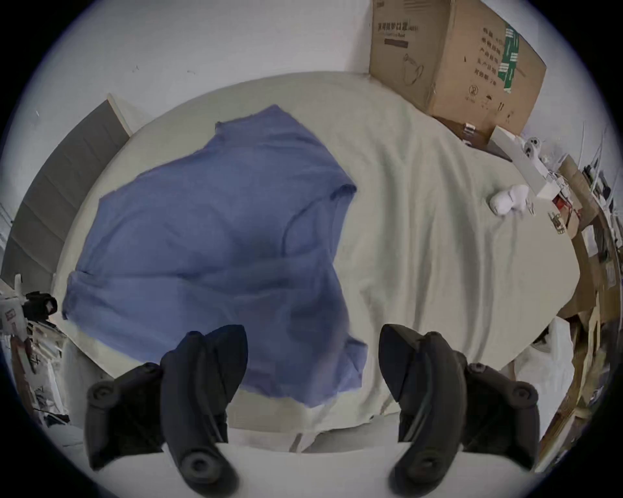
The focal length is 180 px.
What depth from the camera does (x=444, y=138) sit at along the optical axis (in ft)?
0.982

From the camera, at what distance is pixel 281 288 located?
0.200m

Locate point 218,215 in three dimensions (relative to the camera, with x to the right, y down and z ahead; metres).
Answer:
(-0.127, -0.046, 0.229)

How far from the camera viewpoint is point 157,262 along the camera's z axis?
0.201 metres

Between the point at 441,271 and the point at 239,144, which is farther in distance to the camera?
the point at 239,144

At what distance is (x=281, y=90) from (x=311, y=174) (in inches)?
19.27

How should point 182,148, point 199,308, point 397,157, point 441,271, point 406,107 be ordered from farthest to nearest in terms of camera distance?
point 406,107, point 182,148, point 397,157, point 199,308, point 441,271

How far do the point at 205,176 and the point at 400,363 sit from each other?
1.111 ft

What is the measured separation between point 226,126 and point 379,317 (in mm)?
474

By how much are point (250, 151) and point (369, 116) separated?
27.4 cm

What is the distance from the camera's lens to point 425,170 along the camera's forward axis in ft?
0.794

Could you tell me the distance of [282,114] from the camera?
0.348 m

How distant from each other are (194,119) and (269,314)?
2.139 feet

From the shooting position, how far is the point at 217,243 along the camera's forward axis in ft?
0.755

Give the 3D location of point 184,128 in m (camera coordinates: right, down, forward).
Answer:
(-0.395, -0.377, 0.403)

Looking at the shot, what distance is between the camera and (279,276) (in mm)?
204

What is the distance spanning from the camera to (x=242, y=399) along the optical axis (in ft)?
0.441

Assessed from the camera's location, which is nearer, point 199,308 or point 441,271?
point 441,271

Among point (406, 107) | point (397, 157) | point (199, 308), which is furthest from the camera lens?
point (406, 107)

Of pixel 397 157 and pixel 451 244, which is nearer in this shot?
pixel 451 244

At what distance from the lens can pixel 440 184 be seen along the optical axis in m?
0.227

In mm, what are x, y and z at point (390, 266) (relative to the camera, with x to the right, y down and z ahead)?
(82, 18, 179)

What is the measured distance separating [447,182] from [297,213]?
0.243 meters
